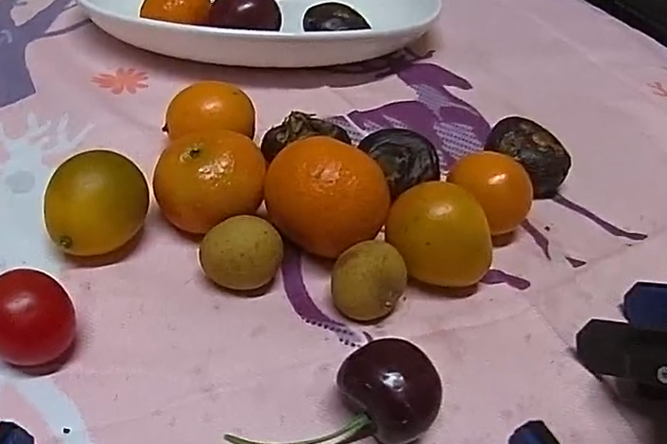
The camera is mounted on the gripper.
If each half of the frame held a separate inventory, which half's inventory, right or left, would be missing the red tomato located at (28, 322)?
right
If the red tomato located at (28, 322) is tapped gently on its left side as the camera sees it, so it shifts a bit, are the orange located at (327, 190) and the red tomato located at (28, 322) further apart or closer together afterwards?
closer together
